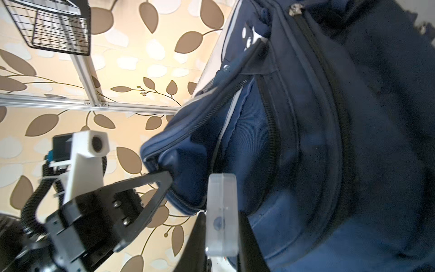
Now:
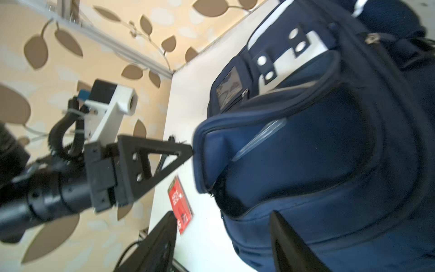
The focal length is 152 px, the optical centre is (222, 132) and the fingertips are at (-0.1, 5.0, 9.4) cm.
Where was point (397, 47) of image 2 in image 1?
[333, 4]
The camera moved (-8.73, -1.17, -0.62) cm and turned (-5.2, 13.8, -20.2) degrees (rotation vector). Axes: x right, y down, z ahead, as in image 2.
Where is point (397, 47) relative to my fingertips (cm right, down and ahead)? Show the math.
In image 1: (333, 4)
Lens distortion: small
Without the rotation = (333, 4) rotated by (5.2, -13.8, 20.2) degrees = (324, 40)
Shift in x = 324 - 397 = -73 px
Pixels from centre = 324 - 222 = 102 px
Depth = (focal length * move right - pixels from centre * move ahead) / shift = (152 * (-8.73) - 102 * (-0.62)) / (-73) = (-1326.96 - (-63.24)) / (-73) = -1263.72 / (-73) = 17.3 cm
Right of the camera ~ 20.0 cm
Down from the camera ~ -9.0 cm
From the fingertips = (right, down, depth) - fingertips = (20.0, -9.0, 17.3) - (-0.1, 5.0, 9.4) = (20.1, -14.0, 7.9) cm
Between the fingers? no
